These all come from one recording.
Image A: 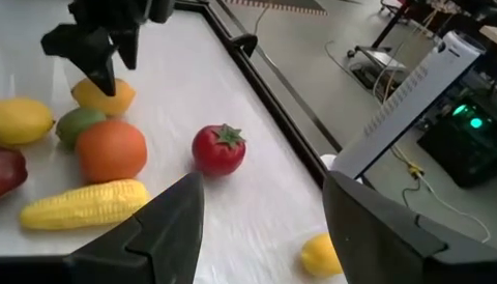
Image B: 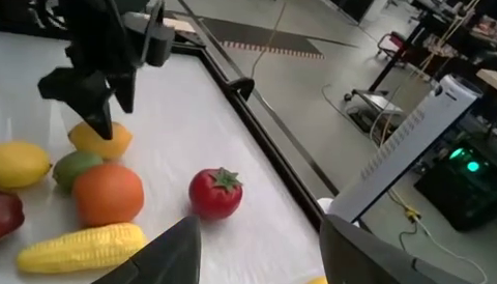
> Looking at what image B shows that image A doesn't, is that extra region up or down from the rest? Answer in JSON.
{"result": "up"}
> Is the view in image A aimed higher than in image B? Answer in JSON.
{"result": "no"}
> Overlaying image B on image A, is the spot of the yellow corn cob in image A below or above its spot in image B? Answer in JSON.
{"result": "above"}
